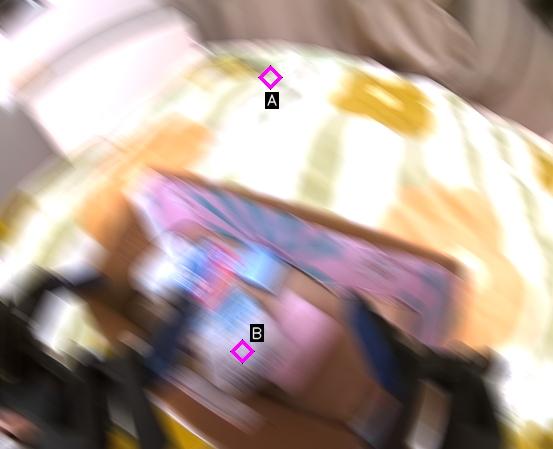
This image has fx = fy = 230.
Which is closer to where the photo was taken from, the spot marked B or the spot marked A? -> spot marked B
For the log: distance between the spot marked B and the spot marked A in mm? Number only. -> 627
